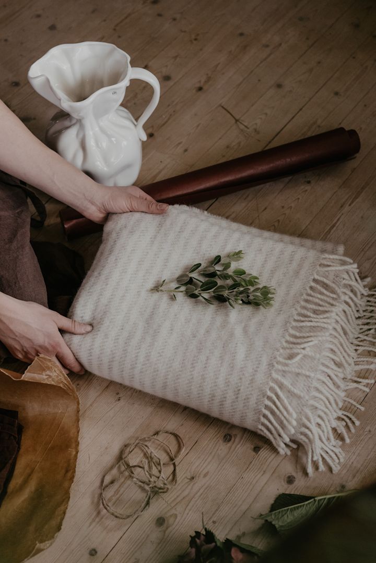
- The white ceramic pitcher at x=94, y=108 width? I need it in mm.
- 190 mm
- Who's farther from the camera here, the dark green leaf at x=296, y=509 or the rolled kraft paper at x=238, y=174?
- the rolled kraft paper
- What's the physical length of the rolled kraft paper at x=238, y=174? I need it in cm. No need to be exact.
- 52 cm
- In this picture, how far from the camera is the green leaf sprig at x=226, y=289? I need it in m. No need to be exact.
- 1.15 m
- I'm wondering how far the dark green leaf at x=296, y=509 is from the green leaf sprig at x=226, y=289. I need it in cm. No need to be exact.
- 32 cm
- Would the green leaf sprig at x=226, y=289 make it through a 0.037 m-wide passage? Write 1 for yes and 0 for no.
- 0
